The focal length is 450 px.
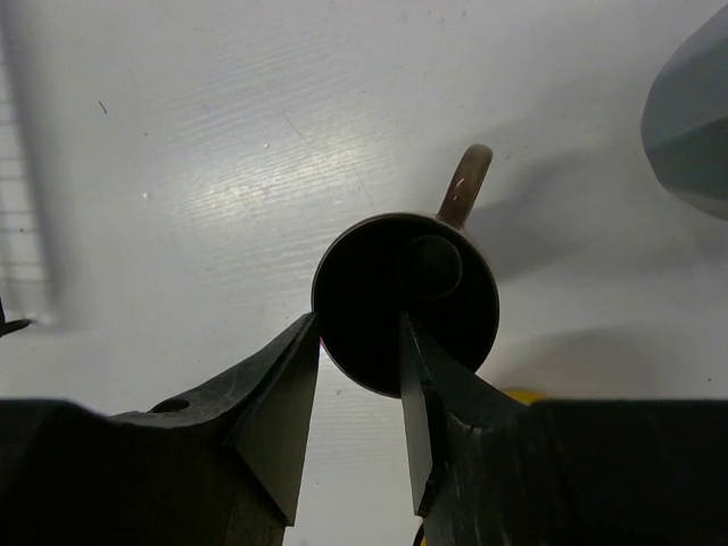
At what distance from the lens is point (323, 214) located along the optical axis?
0.815 feet

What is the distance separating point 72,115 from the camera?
277 millimetres

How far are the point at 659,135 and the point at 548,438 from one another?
16.5 cm

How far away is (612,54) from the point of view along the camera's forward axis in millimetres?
200

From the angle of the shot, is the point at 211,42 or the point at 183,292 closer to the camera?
the point at 211,42

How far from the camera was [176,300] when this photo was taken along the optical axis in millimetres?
284

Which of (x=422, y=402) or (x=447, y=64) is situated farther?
(x=447, y=64)

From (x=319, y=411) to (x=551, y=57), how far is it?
22.9cm

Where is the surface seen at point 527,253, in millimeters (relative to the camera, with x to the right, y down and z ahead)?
(78, -9, 225)

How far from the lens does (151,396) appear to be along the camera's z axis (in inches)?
12.01

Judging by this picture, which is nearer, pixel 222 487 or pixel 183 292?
pixel 222 487

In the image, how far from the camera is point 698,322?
0.21m

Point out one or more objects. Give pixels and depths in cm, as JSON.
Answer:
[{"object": "small dark brown mug", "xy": [421, 284], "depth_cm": 21.3}]

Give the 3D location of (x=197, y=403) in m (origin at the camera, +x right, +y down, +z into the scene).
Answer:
(-0.030, 0.023, 0.077)

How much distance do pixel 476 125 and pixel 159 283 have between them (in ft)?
0.70

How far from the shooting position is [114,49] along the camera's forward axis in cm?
26.1

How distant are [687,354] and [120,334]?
1.103 feet

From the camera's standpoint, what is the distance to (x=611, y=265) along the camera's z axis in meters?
0.22
